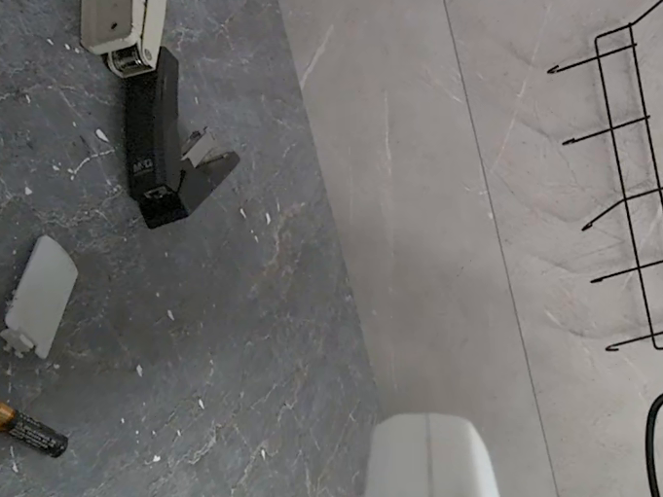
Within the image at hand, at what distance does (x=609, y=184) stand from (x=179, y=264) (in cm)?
51.1

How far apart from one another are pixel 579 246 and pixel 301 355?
14.39 inches

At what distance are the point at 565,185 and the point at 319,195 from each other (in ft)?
0.933

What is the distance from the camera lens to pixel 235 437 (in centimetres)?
45.5

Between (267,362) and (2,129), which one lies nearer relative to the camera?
(2,129)

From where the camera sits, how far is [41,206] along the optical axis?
14.01 inches

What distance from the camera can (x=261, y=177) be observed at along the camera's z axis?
2.041 feet

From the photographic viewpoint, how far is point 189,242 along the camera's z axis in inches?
18.68

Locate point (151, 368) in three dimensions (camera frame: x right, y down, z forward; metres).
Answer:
(-0.102, 0.068, 0.395)

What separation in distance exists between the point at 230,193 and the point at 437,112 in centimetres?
33.9

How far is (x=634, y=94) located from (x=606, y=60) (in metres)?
0.048

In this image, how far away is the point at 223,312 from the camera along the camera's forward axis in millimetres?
489

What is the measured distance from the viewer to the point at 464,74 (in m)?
0.786

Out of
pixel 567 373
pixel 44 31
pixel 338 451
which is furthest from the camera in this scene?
pixel 567 373

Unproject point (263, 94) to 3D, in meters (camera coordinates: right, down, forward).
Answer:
(-0.060, -0.135, 0.681)

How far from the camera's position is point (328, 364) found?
65.2cm

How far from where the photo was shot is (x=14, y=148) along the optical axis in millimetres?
351

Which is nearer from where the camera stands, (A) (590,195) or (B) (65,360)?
(B) (65,360)

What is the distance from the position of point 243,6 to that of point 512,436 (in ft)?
1.771

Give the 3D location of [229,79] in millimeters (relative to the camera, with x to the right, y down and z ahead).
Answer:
(-82, -132, 610)

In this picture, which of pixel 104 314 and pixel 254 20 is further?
pixel 254 20

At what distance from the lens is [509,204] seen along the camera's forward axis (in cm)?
77.3

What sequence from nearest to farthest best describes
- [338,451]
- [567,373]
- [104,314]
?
[104,314]
[338,451]
[567,373]
